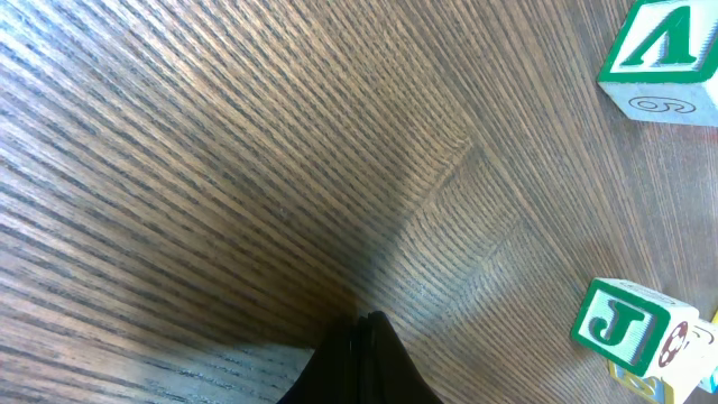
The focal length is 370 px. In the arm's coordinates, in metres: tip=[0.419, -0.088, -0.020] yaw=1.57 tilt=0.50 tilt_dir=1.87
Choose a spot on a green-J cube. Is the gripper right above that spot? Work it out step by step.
Green-J cube: at (627, 327)
Spot straight below the gripper: (352, 324)
Error right in the image: about 0.116 m
Error up in the image: about -0.030 m
Image right, in the arm's axes = (cos(yaw), sin(yaw)) = (cos(1.57), sin(1.57)) = (0.001, 1.000)
Image up, in the arm's axes = (-sin(yaw), cos(yaw)) = (-1.000, 0.001)
Move = error right * image right + error up * image up = 0.116 * (0.001, 1.000) + (-0.030) * (-1.000, 0.001) = (0.030, 0.116) m
New position = tip + move = (0.419, -0.088) + (0.030, 0.116) = (0.449, 0.028) m
Length of the move = sqrt(0.030^2 + 0.116^2) = 0.120 m
Lined up (within 0.02 m)? 0.120 >= 0.02, so no
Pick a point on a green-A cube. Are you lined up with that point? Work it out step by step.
Green-A cube: at (662, 51)
Spot straight below the gripper: (352, 324)
Error right in the image: about 0.096 m
Error up in the image: about 0.072 m
Image right, in the arm's axes = (cos(yaw), sin(yaw)) = (cos(1.57), sin(1.57)) = (0.001, 1.000)
Image up, in the arm's axes = (-sin(yaw), cos(yaw)) = (-1.000, 0.001)
Move = error right * image right + error up * image up = 0.096 * (0.001, 1.000) + 0.072 * (-1.000, 0.001) = (-0.072, 0.096) m
New position = tip + move = (0.419, -0.088) + (-0.072, 0.096) = (0.347, 0.008) m
Length of the move = sqrt((-0.072)^2 + 0.096^2) = 0.120 m
Lined up (within 0.02 m)? 0.120 >= 0.02, so no
